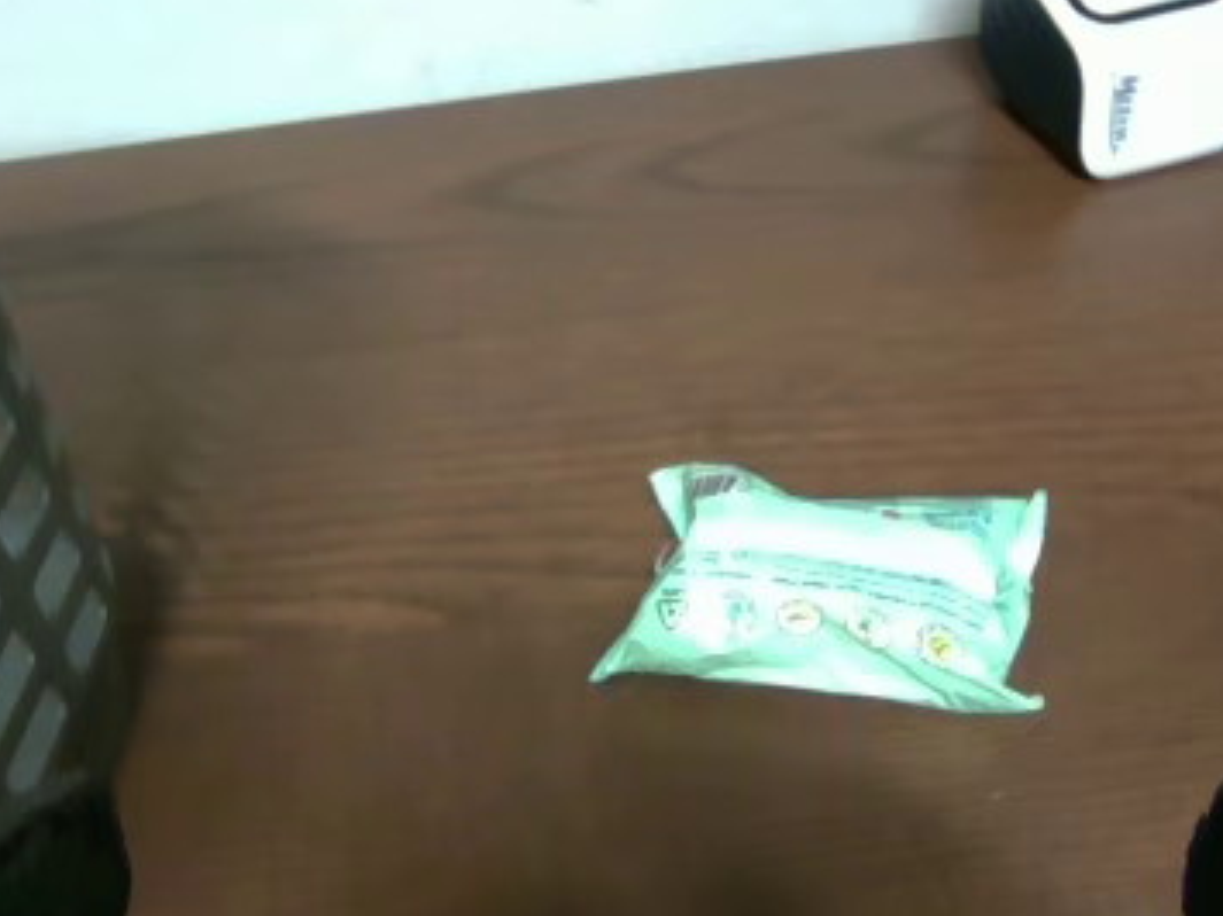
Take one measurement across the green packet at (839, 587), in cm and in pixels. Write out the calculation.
Physical span: about 11.1 cm
Edges: (655, 572), (1032, 604)
Span in the image = sqrt((1032 - 655)^2 + (604 - 572)^2) = 378 px
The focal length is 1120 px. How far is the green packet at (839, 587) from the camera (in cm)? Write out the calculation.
Distance = focal length * physical span / span in the image = 1120 * 11.1 / 378 = 32.9 cm
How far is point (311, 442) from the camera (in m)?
0.414
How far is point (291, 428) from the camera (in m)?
0.420
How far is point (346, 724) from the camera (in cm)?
32.5
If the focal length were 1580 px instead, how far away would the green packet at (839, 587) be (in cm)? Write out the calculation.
Distance = focal length * physical span / span in the image = 1580 * 11.1 / 378 = 46.4 cm
